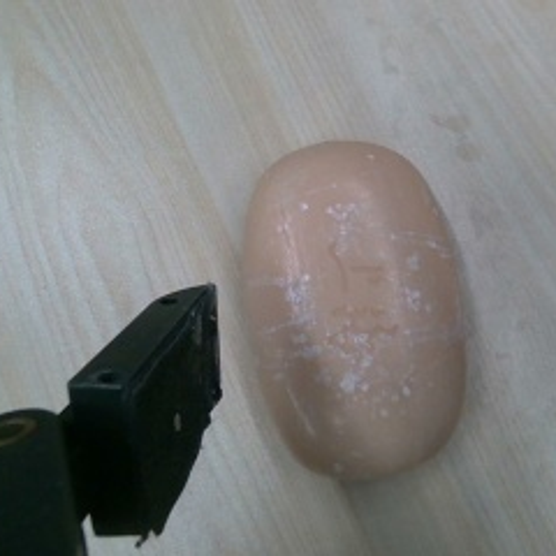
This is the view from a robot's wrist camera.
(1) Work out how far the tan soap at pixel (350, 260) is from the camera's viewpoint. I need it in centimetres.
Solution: 13.0 cm
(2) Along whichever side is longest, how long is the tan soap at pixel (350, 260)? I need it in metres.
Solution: 0.091 m
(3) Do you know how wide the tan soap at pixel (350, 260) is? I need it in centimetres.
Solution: 5.7 cm
